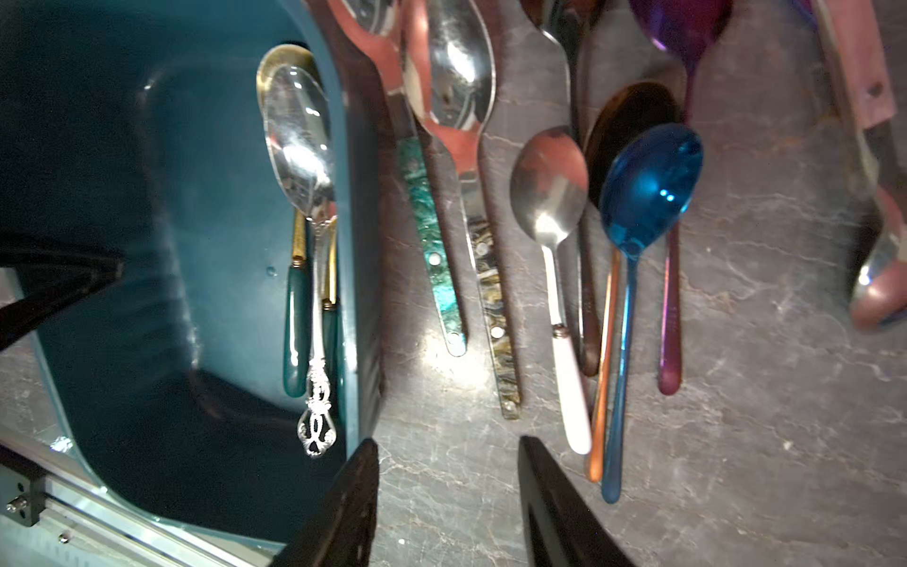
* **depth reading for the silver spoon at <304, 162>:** 6 inches
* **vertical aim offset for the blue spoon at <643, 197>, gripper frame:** up 2 inches
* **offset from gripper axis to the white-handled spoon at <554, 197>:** right 2 inches, up 2 inches
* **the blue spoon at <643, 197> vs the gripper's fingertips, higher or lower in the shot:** higher
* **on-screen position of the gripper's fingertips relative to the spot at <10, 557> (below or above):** above
